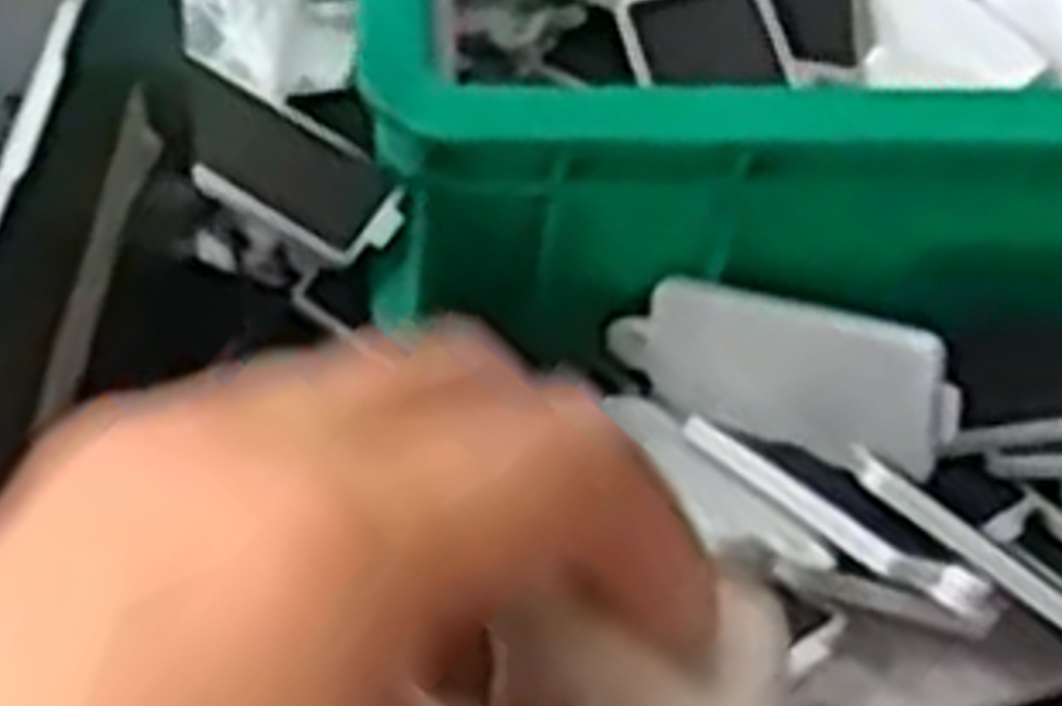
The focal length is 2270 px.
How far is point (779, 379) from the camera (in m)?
0.45
